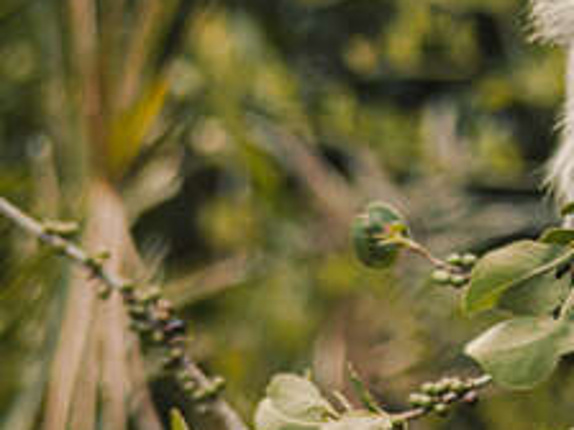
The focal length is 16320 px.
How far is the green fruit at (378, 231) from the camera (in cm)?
792.1
